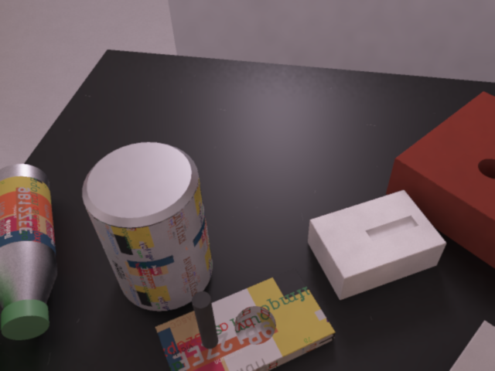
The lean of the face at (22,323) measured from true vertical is 0°.
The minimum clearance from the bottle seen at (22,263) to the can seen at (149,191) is 0.043 m.
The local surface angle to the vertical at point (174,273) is 0°.
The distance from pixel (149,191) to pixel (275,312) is 0.129 m.
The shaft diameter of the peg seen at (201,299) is 0.011 m.
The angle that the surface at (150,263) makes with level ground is 90°.
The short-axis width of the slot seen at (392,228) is 0.011 m.
